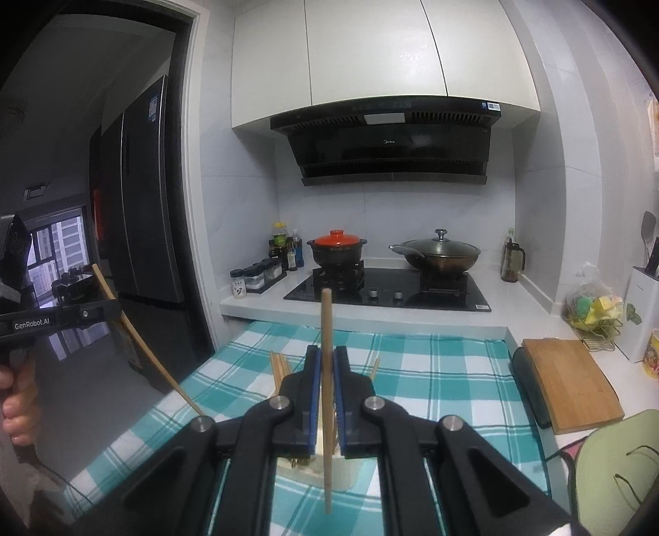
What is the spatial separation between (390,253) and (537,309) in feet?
2.48

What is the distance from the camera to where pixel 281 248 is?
4.116 feet

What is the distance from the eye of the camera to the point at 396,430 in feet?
0.20

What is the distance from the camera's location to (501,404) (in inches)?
16.02

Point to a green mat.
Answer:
(618, 466)

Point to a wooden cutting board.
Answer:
[573, 384]

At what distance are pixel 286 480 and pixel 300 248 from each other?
1.13m

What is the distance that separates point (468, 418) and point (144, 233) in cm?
132.0

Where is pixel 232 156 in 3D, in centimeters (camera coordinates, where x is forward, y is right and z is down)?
(92.6, -39.1, -54.8)

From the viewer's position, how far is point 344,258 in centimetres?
98.5

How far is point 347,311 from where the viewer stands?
2.647 feet

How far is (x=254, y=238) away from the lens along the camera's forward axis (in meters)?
1.14

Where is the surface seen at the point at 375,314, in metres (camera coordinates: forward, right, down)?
(0.772, 0.158, 0.092)

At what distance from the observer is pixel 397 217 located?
3.803ft

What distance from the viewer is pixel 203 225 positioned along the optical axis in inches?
32.32

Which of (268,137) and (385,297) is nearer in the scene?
(385,297)

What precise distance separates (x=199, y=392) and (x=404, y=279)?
0.87 m

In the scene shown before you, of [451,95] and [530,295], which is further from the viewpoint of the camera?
[530,295]
